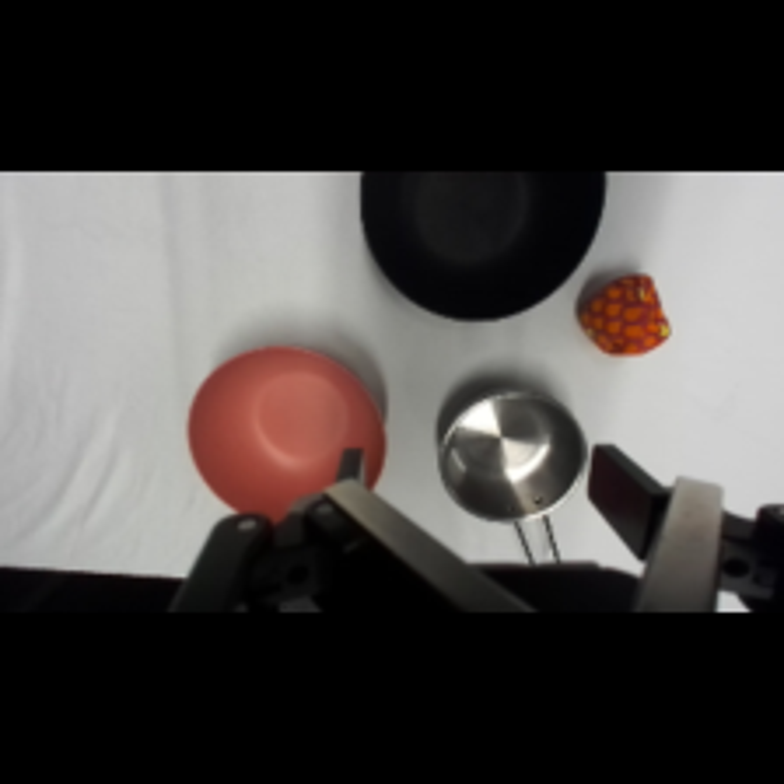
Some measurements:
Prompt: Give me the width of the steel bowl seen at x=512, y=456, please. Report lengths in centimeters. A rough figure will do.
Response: 13 cm

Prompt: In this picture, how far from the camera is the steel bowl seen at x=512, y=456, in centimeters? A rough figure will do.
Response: 43 cm

